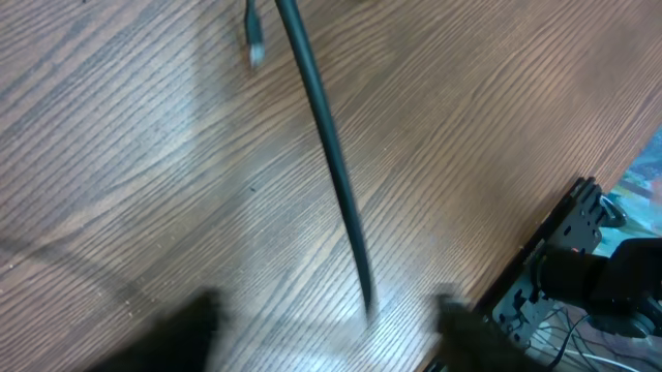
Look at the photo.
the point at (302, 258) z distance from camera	33.9 cm
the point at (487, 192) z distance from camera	41.9 cm
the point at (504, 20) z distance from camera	42.8 cm
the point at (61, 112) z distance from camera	27.1 cm
